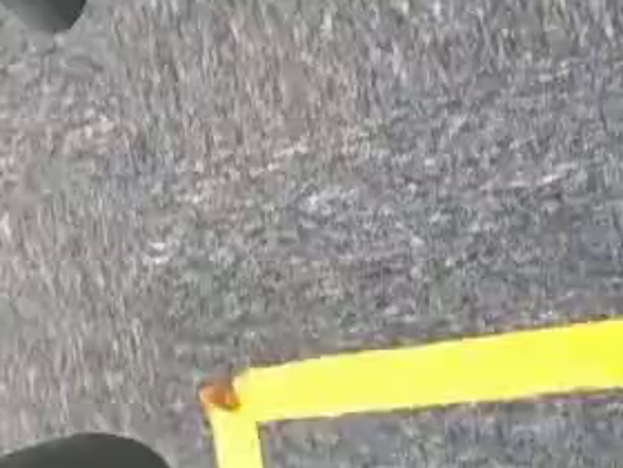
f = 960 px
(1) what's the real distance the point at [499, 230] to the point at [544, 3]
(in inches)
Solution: 6.1in
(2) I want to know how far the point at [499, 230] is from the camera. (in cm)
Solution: 67.7cm
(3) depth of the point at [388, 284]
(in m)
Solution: 0.716m
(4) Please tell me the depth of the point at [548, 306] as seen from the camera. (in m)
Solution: 0.665m
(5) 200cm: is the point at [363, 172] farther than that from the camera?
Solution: no
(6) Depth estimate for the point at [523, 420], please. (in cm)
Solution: 67.6cm
